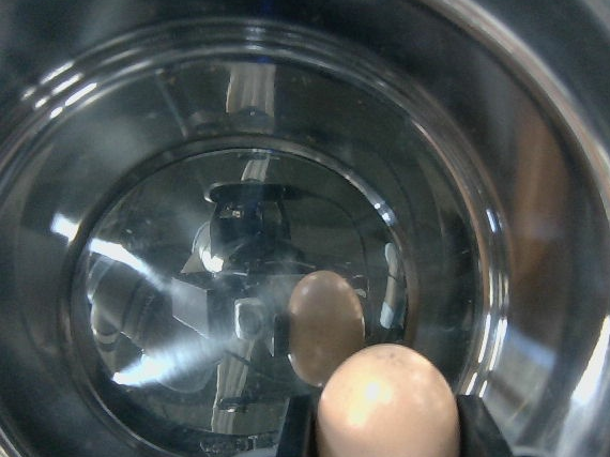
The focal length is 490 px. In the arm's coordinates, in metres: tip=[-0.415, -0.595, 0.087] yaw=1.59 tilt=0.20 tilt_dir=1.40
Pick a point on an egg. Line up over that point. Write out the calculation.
Egg: pixel (387, 416)
Where the gripper would land: (383, 424)
Error right in the picture ≈ -0.007 m
Error up in the picture ≈ 0.016 m
Picture right, in the arm's axes = (cos(yaw), sin(yaw)) = (cos(1.59), sin(1.59)) = (-0.019, 1.000)
Picture up, in the arm's axes = (-sin(yaw), cos(yaw)) = (-1.000, -0.019)
Move = error right · picture right + error up · picture up = -0.007 · (-0.019, 1.000) + 0.016 · (-1.000, -0.019) = (-0.016, -0.007) m
Goal = tip + move = (-0.415, -0.595) + (-0.016, -0.007) = (-0.431, -0.602) m
Distance to move = √((-0.016)² + (-0.007)²) = 0.017 m
Lined up before the move (within 0.02 m)? 0.017 < 0.02, so yes
